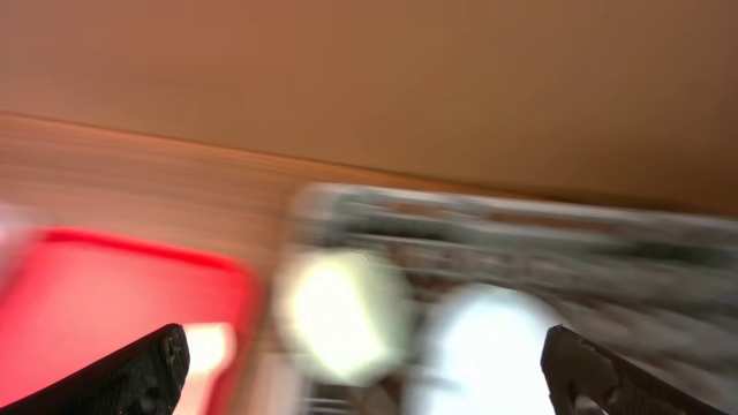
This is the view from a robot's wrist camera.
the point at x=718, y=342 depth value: 14.5 inches.
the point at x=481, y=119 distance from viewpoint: 16.1 inches.
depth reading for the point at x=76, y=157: 20.9 inches.
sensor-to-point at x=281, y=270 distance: 17.3 inches.
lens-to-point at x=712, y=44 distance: 11.7 inches.
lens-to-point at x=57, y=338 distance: 15.7 inches.
